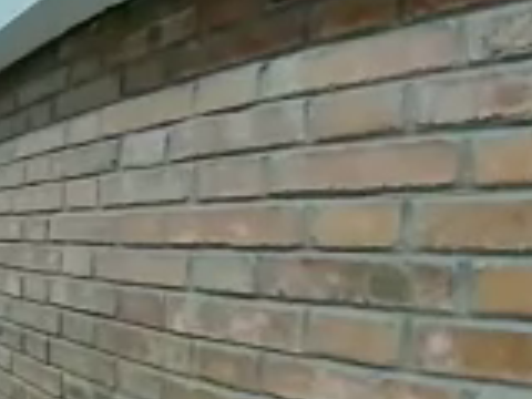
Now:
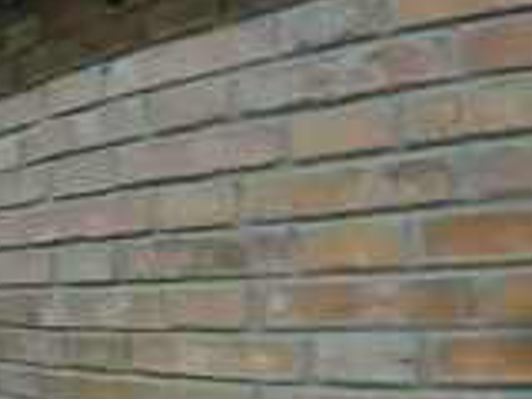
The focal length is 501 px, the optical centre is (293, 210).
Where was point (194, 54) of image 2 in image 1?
[365, 57]
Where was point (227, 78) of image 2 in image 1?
[403, 85]
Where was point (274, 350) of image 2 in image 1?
[427, 396]
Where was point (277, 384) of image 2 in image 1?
out of view
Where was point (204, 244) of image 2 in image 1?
[359, 267]
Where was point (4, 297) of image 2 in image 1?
[135, 295]
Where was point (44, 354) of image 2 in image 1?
[170, 359]
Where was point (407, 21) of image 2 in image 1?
out of view
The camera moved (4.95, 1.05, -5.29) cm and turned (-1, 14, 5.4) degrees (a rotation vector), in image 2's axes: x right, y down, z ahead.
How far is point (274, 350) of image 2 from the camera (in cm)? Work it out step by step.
Match in image 1: (427, 396)
Lens distortion: too large to triangulate
Depth ≈ 52.4 cm
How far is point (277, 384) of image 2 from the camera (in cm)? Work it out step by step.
Match in image 1: out of view, so can't triangulate
Depth ≈ 52.3 cm
